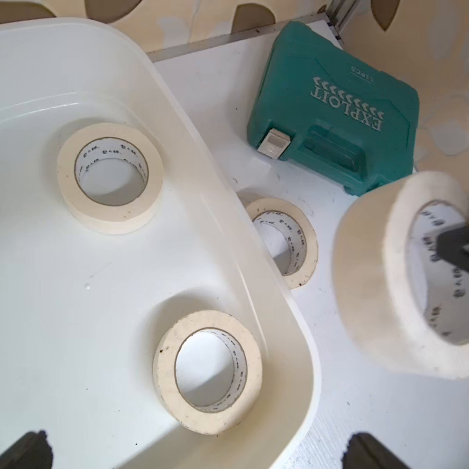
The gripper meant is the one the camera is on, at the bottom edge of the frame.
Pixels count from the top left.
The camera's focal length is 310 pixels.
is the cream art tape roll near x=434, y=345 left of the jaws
no
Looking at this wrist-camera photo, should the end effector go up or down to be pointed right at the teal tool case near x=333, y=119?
Head up to aim at the teal tool case.
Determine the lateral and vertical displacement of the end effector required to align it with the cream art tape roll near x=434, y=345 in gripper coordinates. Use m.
It's 0.131 metres to the right and 0.022 metres down in the gripper's frame.
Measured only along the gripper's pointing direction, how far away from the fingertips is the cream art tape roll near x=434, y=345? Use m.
Roughly 0.073 metres.
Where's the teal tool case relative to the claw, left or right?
Right, as far as I can tell.
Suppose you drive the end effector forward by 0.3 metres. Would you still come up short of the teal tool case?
yes
